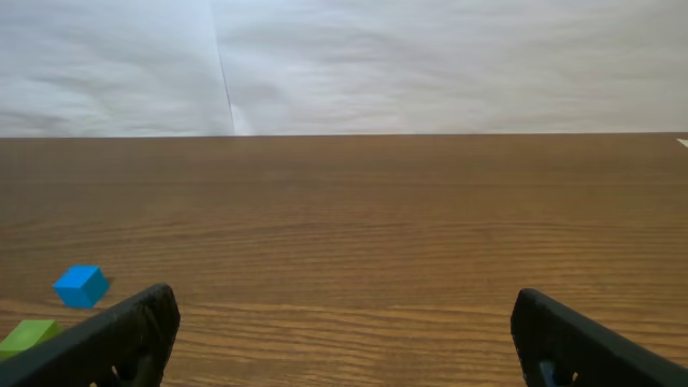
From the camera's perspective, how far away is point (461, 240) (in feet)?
1.261

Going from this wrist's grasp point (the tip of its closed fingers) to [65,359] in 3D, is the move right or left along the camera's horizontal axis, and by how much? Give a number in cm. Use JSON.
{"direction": "left", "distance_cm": 5.1}

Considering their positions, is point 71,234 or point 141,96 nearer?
point 71,234

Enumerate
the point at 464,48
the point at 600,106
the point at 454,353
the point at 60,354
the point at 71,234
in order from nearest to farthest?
1. the point at 60,354
2. the point at 454,353
3. the point at 71,234
4. the point at 464,48
5. the point at 600,106

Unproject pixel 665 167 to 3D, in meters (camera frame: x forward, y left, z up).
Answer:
(0.503, -0.466, 0.043)

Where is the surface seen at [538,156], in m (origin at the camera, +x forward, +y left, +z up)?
(0.545, -0.305, 0.064)

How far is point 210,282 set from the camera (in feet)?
1.122

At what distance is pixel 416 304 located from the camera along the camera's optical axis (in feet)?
1.024

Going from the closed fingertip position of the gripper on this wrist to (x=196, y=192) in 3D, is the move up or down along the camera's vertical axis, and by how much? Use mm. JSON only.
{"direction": "up", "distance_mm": 36}

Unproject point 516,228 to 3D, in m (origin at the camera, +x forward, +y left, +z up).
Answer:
(0.397, -0.197, -0.035)

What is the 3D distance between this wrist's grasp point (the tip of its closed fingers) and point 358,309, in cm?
22.1

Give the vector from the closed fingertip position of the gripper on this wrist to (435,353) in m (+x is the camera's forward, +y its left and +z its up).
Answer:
(0.172, -0.072, -0.090)

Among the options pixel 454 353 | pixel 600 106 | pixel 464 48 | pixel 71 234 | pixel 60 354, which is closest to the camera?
pixel 60 354

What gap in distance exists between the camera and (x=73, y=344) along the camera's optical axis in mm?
67

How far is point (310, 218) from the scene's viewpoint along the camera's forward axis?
0.425 metres

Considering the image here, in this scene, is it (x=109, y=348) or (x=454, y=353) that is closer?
(x=109, y=348)

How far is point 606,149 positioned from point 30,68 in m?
0.969

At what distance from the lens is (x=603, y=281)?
32.7 centimetres

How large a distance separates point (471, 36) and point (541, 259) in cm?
35.9

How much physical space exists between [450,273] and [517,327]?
0.844 feet

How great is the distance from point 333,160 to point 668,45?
53.3 centimetres

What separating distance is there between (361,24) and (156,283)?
1.479ft

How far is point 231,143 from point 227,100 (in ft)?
0.246

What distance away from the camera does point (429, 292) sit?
1.058 ft

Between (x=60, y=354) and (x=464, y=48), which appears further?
(x=464, y=48)

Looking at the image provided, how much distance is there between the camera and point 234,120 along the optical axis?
0.636 m

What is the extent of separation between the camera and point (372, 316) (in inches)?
11.90
